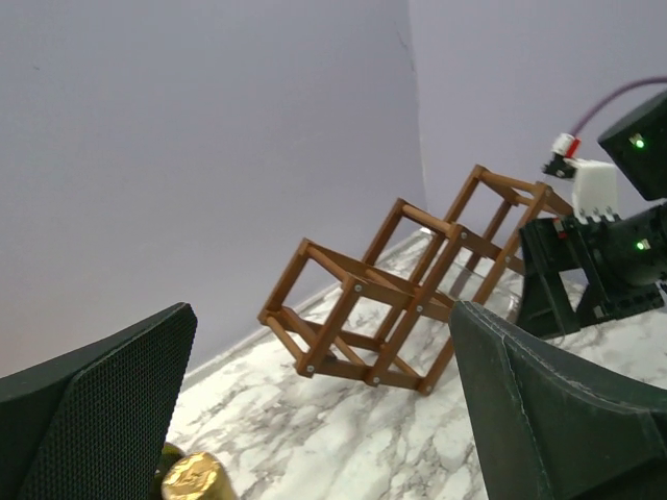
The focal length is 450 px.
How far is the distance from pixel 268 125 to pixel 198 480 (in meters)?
0.602

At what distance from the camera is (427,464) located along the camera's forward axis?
21.02 inches

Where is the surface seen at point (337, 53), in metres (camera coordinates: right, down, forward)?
(0.006, -0.333, 0.765)

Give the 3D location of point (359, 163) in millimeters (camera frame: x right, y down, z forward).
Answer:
(50, -168, 874)

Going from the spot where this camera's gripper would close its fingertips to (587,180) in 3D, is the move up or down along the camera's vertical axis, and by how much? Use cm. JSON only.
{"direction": "up", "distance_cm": 8.2}

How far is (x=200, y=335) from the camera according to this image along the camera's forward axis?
76.2 cm

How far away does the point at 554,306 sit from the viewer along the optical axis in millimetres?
363

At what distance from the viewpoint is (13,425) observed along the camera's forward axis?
2.68 inches

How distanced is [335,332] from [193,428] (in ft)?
1.012

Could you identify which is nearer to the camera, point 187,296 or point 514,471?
point 514,471

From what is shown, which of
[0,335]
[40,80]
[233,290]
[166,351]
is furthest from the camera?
[233,290]

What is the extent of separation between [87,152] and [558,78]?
69.1 cm

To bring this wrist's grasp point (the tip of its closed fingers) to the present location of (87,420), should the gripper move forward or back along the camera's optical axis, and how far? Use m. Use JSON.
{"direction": "back", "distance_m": 0.062}

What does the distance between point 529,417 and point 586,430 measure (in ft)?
0.069

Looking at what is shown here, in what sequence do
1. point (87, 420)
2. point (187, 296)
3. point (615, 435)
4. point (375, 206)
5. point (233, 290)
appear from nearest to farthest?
point (615, 435) < point (87, 420) < point (187, 296) < point (233, 290) < point (375, 206)

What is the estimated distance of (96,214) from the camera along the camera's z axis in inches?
23.69

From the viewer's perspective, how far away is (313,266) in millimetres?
881

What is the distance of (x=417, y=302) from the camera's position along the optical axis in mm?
549

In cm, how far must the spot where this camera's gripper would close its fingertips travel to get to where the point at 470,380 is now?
5.1

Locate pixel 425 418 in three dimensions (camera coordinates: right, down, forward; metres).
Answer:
(0.123, 0.223, 0.592)

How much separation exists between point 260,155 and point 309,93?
0.136 m

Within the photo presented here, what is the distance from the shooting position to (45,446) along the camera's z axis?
0.075 meters

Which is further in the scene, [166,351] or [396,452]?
[396,452]

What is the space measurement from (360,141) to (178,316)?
2.500ft

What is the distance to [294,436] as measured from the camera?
60.8 centimetres

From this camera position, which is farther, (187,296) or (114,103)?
(187,296)

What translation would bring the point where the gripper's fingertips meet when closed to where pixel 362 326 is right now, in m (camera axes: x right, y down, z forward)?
(0.054, 0.113, 0.638)
